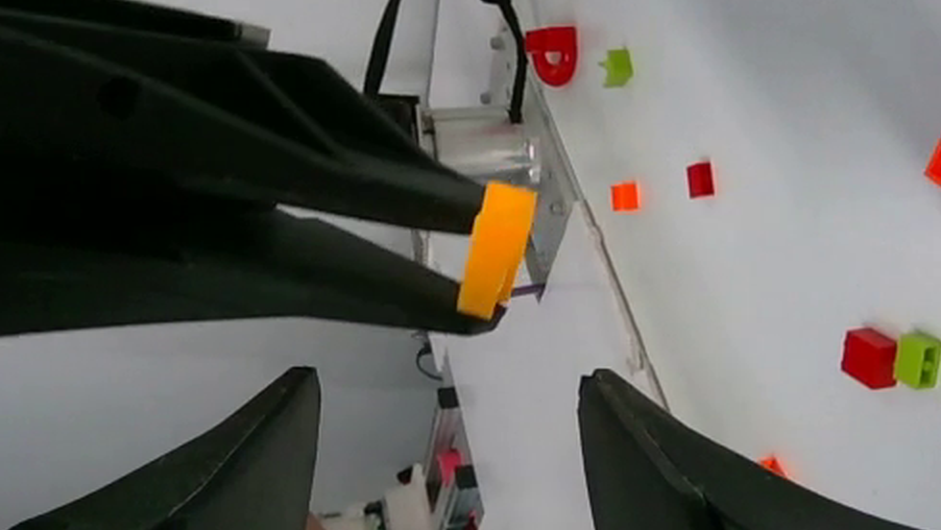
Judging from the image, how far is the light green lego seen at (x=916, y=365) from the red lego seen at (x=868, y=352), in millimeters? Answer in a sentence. The segment joining the light green lego seen at (x=916, y=365) and the red lego seen at (x=868, y=352) has a length of 18 mm.
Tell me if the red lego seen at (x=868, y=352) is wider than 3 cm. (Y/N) N
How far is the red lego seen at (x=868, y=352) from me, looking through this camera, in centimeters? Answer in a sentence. In camera coordinates, the red lego seen at (x=868, y=352) has a depth of 25 cm.
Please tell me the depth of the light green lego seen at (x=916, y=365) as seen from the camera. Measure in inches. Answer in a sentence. The depth of the light green lego seen at (x=916, y=365) is 9 in.
